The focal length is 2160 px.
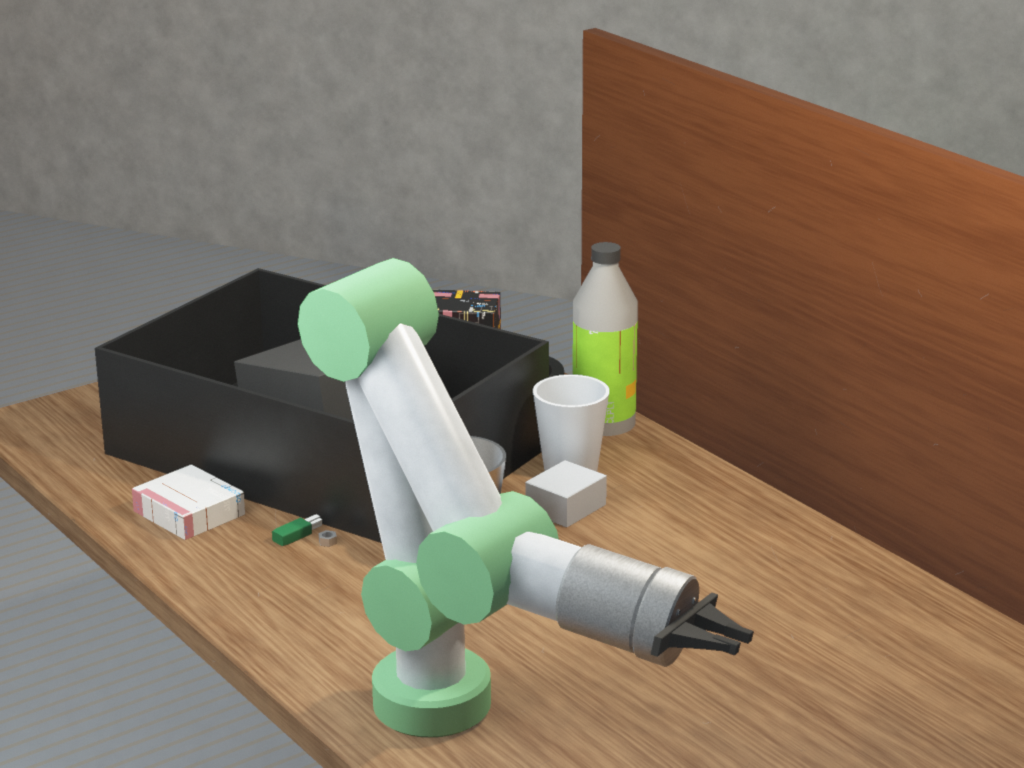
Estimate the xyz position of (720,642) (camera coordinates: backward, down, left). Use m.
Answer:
(-1.540, 0.184, -0.149)

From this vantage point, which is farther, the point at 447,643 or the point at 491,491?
the point at 447,643

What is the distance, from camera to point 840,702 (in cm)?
180.4

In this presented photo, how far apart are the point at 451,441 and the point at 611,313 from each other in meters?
0.607

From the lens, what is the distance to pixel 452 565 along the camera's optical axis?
5.244ft

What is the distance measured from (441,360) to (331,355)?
0.607 meters

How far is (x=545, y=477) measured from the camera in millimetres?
2110

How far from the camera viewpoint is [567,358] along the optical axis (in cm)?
451.0

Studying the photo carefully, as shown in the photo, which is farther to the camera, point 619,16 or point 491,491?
point 619,16

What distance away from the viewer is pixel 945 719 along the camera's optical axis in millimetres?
1780

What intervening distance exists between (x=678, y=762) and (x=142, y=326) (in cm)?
81.1

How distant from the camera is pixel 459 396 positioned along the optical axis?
2.076 meters

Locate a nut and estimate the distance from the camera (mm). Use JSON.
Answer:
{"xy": [327, 538], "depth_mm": 2052}

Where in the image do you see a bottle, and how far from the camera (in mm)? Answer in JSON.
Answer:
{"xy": [608, 335], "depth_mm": 2220}

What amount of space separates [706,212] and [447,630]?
940 millimetres

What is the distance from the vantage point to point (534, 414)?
2.204 metres

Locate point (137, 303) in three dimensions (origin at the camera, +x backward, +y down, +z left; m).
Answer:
(-4.800, -0.179, 0.832)

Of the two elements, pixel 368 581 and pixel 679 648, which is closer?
pixel 679 648

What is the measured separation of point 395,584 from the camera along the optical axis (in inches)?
67.59
